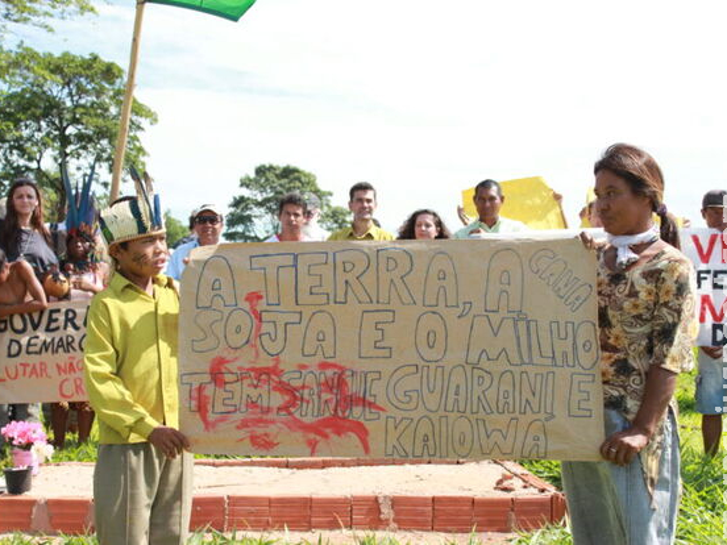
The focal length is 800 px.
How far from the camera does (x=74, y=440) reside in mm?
7324

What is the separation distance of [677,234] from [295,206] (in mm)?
3697

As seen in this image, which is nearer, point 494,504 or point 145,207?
point 145,207

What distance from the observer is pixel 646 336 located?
300 centimetres

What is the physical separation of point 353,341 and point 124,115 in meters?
4.19

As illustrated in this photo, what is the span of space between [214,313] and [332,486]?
2.62m

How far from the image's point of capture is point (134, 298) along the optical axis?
11.4ft

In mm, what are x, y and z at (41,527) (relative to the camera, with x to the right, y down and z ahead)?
(-2057, 1628, 5076)

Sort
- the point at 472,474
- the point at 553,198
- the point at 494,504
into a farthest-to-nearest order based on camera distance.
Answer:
the point at 553,198
the point at 472,474
the point at 494,504

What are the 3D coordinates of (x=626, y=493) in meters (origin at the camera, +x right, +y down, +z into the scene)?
(0.97, 0.82, 2.98)

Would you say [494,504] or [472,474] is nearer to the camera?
[494,504]

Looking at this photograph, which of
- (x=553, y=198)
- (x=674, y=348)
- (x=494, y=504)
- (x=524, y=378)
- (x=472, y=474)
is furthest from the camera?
(x=553, y=198)

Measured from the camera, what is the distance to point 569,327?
3343 mm

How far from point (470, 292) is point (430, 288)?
18 cm

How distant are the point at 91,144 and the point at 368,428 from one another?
38.9 m

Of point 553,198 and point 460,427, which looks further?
point 553,198

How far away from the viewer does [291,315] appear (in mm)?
3579

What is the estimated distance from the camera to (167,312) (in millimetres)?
3584

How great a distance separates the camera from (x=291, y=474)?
609 centimetres

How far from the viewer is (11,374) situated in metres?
6.98

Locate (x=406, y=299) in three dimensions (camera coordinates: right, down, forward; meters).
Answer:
(0.19, 0.12, 3.57)

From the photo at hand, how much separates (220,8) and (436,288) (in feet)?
17.7

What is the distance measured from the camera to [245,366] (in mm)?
3543
